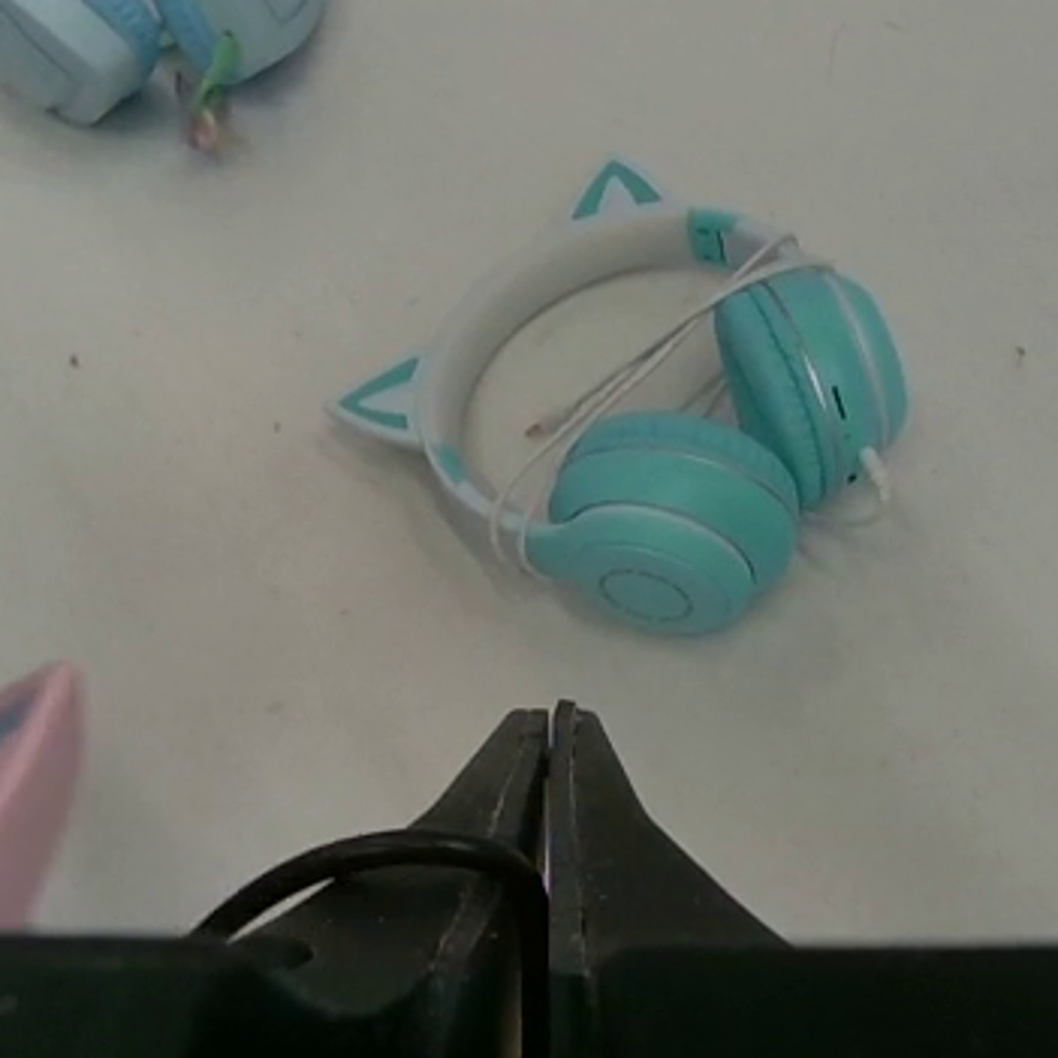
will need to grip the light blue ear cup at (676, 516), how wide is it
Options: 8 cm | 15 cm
8 cm
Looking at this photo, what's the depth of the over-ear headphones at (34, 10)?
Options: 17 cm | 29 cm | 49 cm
49 cm
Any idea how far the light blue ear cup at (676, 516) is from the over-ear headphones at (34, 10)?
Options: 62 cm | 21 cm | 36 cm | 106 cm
36 cm
